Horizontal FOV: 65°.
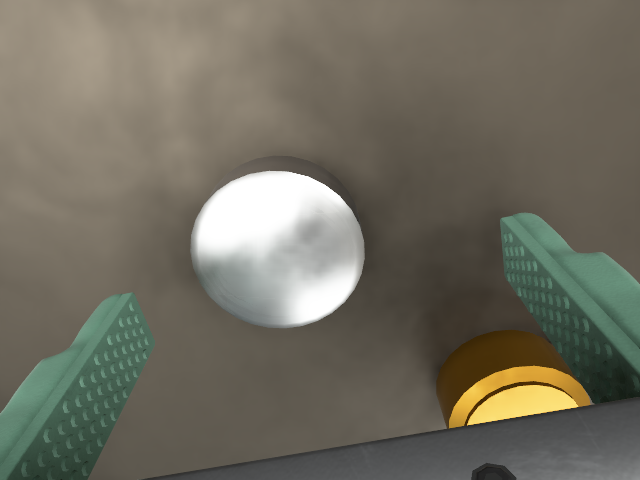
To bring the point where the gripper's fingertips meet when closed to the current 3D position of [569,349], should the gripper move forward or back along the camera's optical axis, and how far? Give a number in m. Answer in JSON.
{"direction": "back", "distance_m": 0.043}

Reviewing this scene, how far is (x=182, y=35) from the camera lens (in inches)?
5.94

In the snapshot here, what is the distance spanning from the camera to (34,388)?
11.4cm

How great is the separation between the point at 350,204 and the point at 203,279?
5.3cm

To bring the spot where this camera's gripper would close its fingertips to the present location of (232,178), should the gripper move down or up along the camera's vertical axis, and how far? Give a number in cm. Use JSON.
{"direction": "up", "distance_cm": 3.2}

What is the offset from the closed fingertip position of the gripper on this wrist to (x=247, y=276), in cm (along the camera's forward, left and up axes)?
(1.0, 2.3, 0.2)

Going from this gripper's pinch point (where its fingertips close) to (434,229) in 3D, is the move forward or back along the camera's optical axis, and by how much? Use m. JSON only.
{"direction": "forward", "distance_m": 0.025}

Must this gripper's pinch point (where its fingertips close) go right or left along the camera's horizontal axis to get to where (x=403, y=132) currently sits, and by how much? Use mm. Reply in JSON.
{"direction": "right", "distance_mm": 28}

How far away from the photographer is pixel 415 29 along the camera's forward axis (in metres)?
0.150

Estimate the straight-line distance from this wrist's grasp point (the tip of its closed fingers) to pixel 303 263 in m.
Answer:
0.011

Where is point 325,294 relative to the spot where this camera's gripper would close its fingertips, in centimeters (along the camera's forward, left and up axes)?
(1.2, -0.2, -0.5)

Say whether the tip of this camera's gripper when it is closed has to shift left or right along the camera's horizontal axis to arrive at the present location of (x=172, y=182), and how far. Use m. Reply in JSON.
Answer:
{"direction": "left", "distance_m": 0.049}

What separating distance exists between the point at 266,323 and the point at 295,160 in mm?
55

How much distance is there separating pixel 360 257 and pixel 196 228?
5.2 centimetres

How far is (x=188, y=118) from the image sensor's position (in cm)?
16.1

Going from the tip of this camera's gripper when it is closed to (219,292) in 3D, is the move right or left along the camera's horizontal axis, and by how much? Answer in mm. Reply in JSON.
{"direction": "left", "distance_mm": 32}

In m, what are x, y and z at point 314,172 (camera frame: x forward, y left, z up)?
(0.157, 0.002, 0.021)

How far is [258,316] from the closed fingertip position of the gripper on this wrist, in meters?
0.028

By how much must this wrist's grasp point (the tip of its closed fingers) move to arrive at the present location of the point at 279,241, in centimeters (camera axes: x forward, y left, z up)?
(0.5, 1.2, 1.3)

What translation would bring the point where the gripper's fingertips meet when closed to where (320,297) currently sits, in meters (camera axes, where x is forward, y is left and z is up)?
(0.013, -0.001, -0.006)
